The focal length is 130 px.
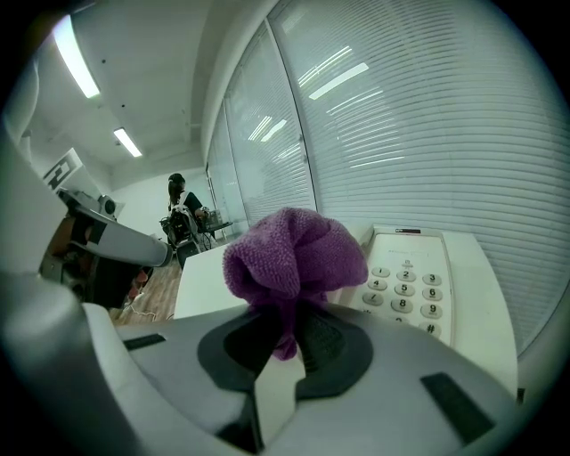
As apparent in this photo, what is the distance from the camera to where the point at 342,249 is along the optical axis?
93 millimetres

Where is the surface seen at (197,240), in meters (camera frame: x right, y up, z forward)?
(-0.951, -0.106, 1.295)

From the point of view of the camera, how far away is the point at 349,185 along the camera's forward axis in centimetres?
49.5

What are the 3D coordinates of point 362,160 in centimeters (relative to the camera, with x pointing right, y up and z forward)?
(27.7, 25.2, 41.9)

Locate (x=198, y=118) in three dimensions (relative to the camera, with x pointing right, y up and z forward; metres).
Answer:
(-2.183, 2.777, 2.426)

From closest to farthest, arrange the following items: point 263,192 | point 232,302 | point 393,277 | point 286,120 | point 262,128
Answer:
1. point 393,277
2. point 232,302
3. point 286,120
4. point 262,128
5. point 263,192

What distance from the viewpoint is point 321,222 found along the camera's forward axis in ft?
0.313

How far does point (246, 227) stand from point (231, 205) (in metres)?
0.602

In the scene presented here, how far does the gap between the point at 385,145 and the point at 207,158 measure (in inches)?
148.59

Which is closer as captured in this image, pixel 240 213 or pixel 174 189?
pixel 174 189

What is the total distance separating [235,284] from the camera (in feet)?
0.263

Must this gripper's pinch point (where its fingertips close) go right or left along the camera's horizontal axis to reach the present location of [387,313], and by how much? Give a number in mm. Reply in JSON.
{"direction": "right", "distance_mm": 103}

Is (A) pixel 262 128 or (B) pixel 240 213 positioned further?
(B) pixel 240 213

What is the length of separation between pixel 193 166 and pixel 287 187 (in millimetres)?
4209

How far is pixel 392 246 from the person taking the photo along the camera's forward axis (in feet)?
0.542

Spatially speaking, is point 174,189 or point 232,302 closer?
point 232,302

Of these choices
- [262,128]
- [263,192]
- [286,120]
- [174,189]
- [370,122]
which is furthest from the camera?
[174,189]

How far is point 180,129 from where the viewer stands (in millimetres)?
2531

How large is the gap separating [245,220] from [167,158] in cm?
387.5

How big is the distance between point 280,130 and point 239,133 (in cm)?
73.5

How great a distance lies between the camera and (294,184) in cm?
73.2

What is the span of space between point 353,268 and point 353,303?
5.8 centimetres

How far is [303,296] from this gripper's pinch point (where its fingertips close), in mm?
24

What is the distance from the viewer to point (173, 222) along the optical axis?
1.166 meters

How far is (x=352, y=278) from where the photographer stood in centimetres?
9.3

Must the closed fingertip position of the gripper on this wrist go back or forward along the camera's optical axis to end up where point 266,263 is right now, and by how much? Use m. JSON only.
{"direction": "back", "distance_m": 0.030}

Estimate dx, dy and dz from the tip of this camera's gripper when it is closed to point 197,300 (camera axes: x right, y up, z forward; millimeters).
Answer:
(-189, -103, 141)
